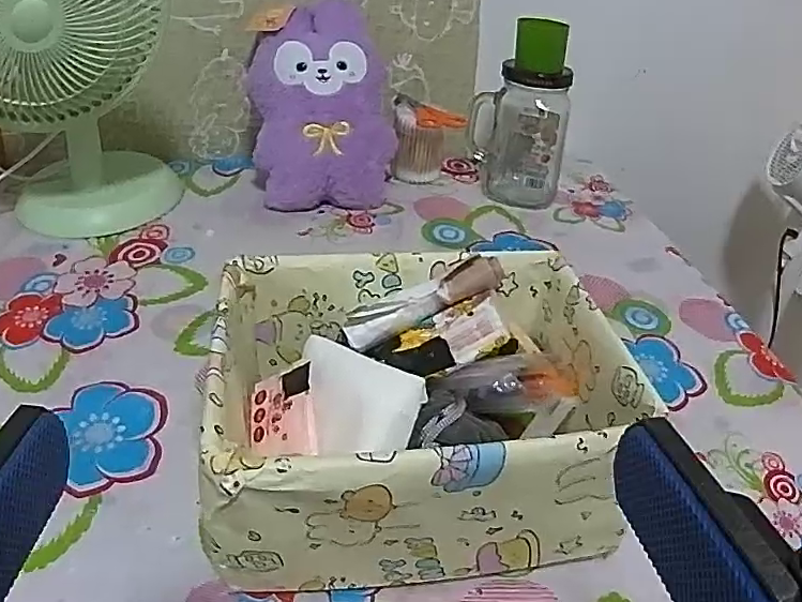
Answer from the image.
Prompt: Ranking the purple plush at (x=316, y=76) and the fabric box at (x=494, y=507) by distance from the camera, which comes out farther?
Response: Farther: the purple plush

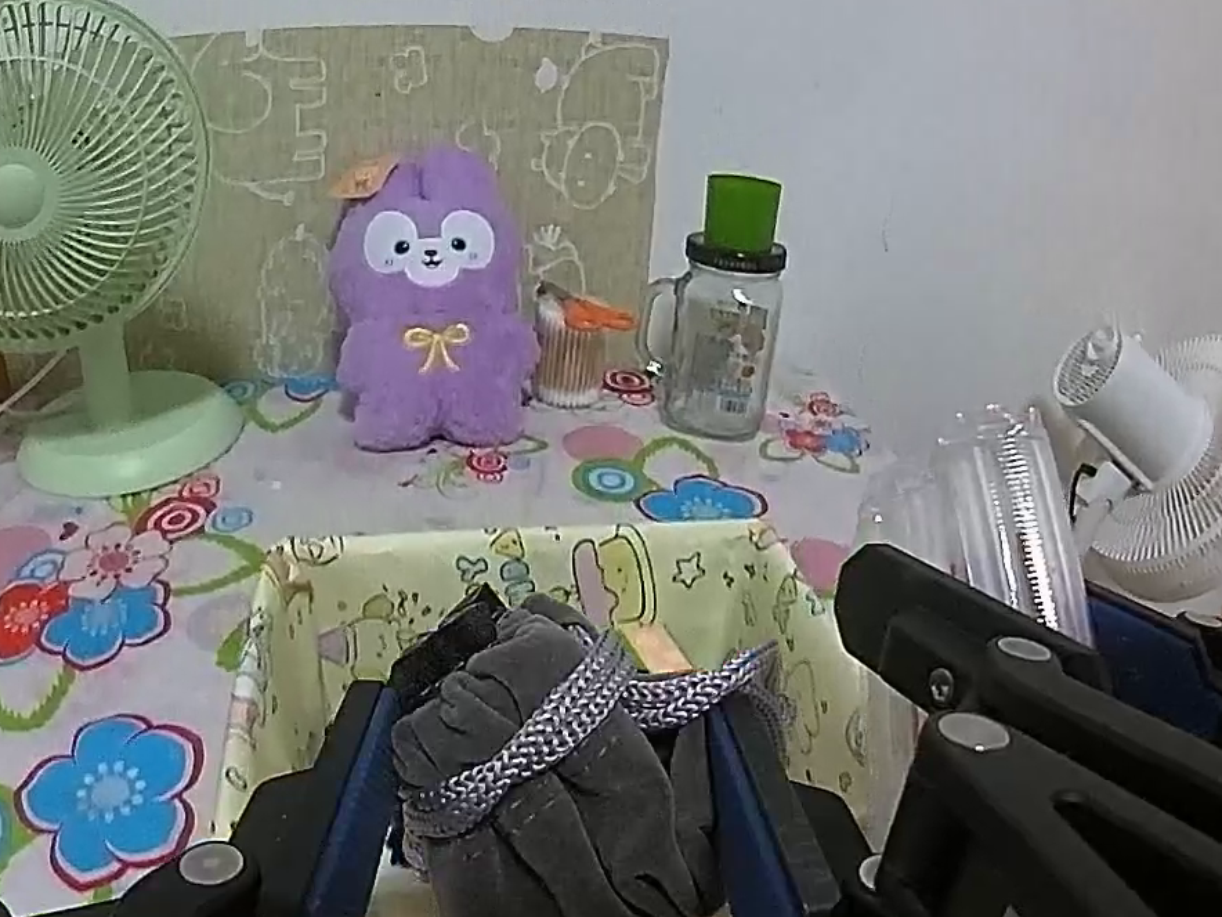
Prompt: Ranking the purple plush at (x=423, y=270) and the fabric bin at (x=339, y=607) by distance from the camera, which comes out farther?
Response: Farther: the purple plush

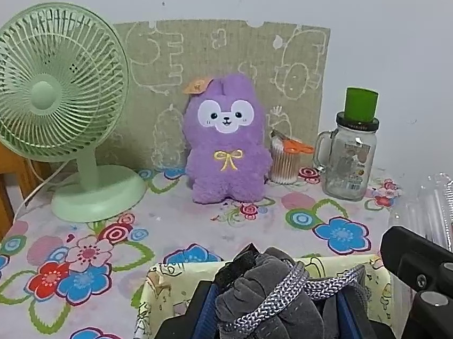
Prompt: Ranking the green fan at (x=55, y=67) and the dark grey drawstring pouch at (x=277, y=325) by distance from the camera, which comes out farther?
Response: Farther: the green fan

